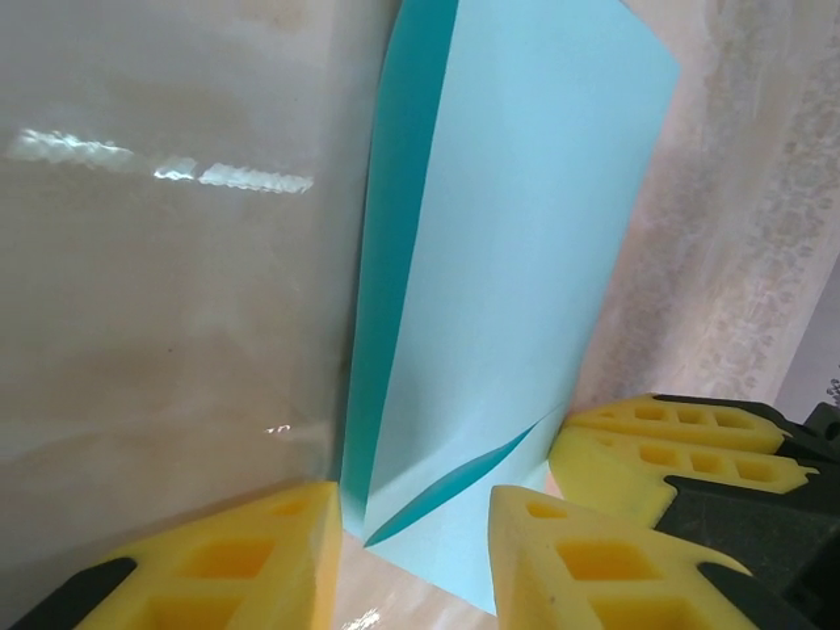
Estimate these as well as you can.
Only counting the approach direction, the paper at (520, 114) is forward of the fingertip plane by 1.0 inches.
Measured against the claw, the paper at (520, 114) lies right.
